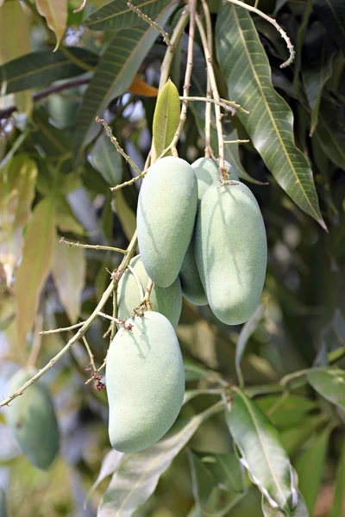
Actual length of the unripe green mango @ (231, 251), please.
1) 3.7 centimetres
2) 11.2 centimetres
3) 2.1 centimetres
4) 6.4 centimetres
2
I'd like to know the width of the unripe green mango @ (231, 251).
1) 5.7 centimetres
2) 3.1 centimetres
1
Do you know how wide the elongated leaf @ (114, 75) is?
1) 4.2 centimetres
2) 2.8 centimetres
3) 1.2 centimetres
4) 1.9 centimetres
1
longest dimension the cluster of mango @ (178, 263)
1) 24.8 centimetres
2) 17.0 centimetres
1
